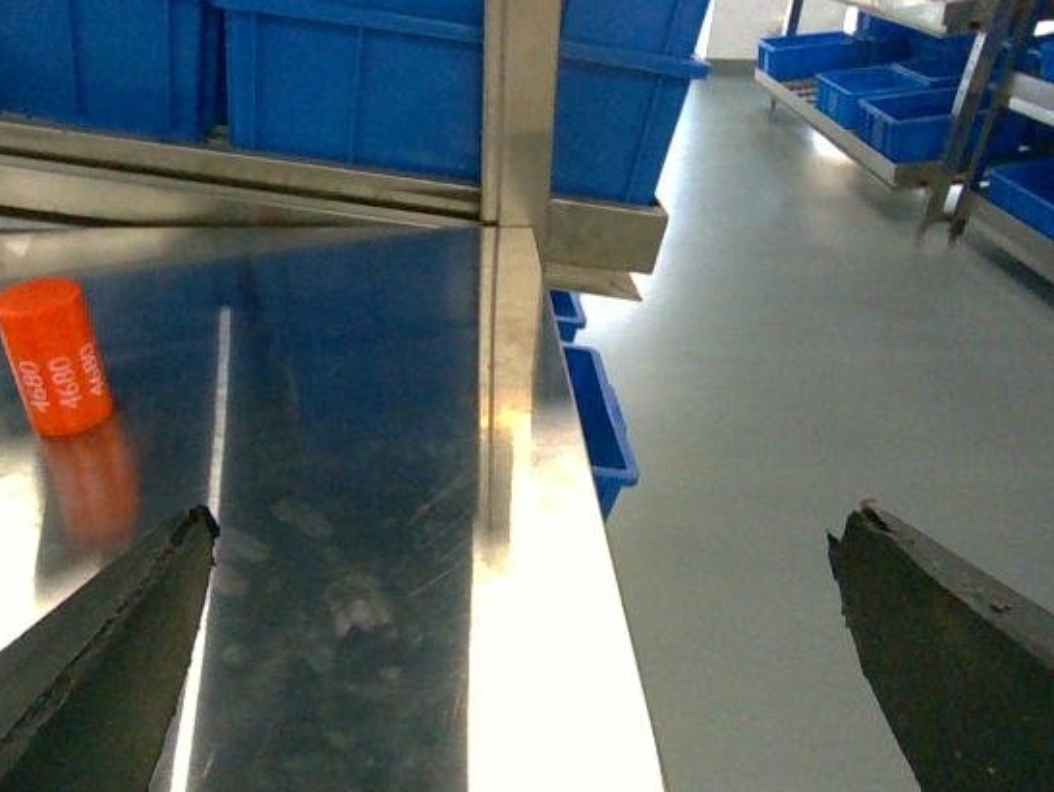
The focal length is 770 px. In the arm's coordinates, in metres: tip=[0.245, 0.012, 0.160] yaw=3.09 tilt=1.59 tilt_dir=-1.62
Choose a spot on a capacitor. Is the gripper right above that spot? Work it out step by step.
Capacitor: at (55, 358)
Spot straight below the gripper: below the picture
Error right in the picture ≈ -0.235 m
Error up in the picture ≈ 0.295 m
Picture right, in the arm's axes = (cos(yaw), sin(yaw)) = (cos(3.09), sin(3.09)) = (-0.999, 0.052)
Picture up, in the arm's axes = (-sin(yaw), cos(yaw)) = (-0.052, -0.999)
Move = error right × picture right + error up × picture up = -0.235 × (-0.999, 0.052) + 0.295 × (-0.052, -0.999) = (0.219, -0.307) m
Target = tip + move = (0.245, 0.012) + (0.219, -0.307) = (0.464, -0.295) m
Length of the move = √(0.219² + (-0.307)²) = 0.377 m
Lined up (within 0.02 m)? 0.377 ≥ 0.02, so no
